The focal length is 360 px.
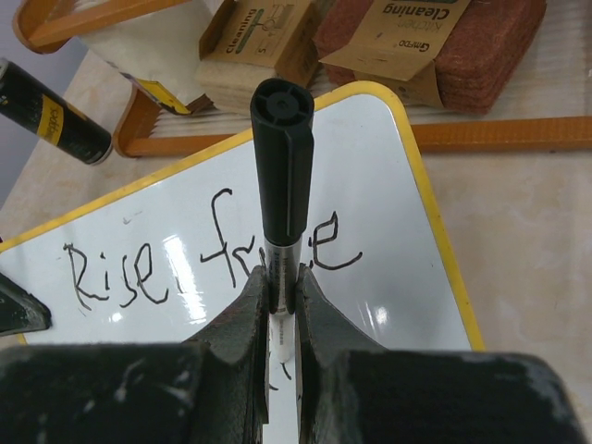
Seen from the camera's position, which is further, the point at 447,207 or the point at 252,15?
the point at 252,15

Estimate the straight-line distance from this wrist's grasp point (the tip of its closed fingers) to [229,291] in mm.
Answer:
68

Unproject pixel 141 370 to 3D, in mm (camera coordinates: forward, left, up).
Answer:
(33, 14, -13)

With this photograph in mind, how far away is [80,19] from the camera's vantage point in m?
0.31

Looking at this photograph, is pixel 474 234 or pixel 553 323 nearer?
pixel 553 323

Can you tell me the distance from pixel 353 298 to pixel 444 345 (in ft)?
0.16

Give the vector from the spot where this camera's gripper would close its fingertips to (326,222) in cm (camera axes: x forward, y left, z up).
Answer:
(3.2, -1.9, 2.1)

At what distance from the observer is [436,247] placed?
0.17 m

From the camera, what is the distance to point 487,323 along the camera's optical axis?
0.760 feet

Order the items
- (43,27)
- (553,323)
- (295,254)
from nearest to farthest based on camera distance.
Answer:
(295,254) < (553,323) < (43,27)

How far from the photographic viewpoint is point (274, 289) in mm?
124

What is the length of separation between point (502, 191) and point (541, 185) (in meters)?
0.02

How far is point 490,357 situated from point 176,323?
212 millimetres

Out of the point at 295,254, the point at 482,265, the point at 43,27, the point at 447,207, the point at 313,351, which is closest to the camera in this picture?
the point at 313,351

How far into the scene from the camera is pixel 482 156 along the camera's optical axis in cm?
27.4

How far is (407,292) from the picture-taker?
176 millimetres

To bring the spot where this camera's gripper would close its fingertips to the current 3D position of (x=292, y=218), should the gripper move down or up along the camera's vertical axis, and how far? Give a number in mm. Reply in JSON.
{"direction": "up", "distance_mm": 22}

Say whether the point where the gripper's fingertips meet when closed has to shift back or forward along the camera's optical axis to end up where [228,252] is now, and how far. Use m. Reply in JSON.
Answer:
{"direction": "forward", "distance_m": 0.051}

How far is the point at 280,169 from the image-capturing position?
0.08 m

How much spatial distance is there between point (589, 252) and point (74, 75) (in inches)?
31.13

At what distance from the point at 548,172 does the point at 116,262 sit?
0.970ft

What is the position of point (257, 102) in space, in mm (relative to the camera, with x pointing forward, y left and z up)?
(71, 8, 24)

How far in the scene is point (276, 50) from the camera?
1.040 feet

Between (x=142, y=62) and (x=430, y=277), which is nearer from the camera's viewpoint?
(x=430, y=277)

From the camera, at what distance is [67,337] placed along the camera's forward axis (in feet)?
0.81

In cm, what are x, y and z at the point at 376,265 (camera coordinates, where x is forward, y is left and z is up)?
(17.7, -4.0, -2.0)

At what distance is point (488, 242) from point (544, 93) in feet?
0.41
